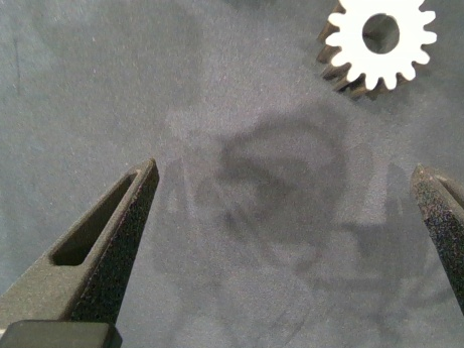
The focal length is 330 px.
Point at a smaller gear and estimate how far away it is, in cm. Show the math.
Position in the image: (365, 21)
Opposite edges: (323, 48), (421, 48)
Apparent span = 421 - 323 = 98 px
True span ≈ 3.7 cm
Distance = focal length × true span / apparent span = 330 × 3.7 / 98 = 12.5 cm
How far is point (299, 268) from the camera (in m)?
0.17
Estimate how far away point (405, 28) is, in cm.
12.5
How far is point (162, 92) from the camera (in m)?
0.15
